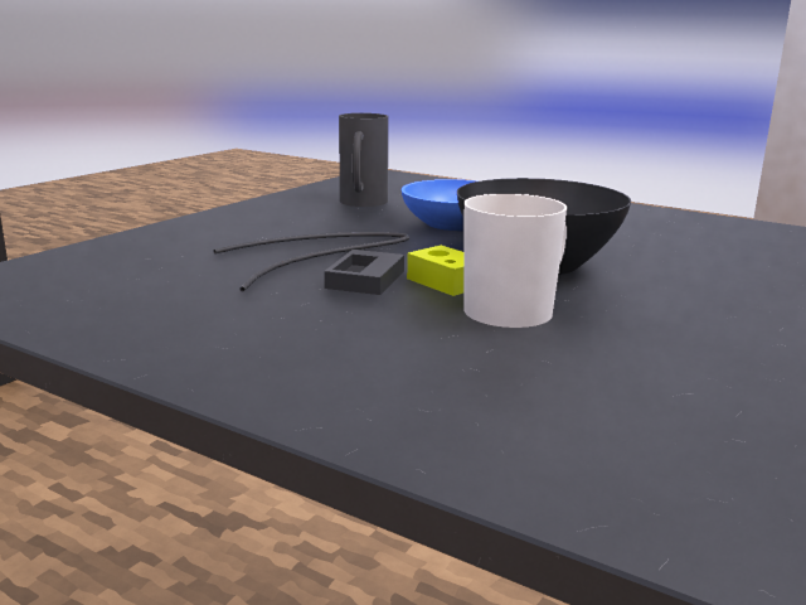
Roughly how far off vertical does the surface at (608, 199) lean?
16°
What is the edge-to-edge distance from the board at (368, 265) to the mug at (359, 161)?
22.7 centimeters
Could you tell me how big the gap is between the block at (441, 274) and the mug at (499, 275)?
1.9 centimeters
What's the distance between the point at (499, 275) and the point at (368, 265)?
18.1 centimeters
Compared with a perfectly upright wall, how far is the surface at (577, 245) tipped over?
32°
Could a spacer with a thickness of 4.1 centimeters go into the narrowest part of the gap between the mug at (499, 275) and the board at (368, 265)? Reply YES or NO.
YES
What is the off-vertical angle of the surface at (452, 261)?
85°
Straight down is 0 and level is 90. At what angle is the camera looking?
70°
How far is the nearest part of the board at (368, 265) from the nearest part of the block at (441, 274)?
1.0 centimeters
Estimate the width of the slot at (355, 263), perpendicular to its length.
2.7 centimeters
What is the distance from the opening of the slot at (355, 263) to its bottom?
1.1 centimeters
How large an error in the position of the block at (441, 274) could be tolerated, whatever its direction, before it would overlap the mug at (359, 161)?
25.5 centimeters
